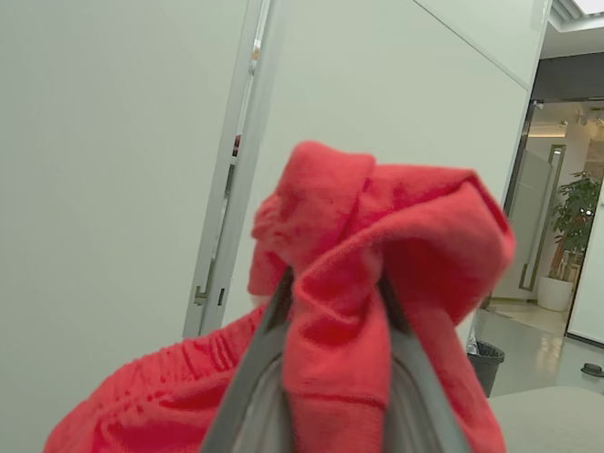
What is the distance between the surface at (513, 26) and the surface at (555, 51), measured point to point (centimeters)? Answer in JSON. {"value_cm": 344.4}
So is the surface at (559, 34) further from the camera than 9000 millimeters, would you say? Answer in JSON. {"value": false}
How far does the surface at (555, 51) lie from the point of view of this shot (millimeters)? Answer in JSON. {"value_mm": 4129}
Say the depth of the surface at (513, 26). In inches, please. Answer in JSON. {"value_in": 53.0}
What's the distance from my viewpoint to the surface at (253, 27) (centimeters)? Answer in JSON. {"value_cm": 82.9}
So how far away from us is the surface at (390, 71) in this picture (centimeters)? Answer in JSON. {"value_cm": 105.6}
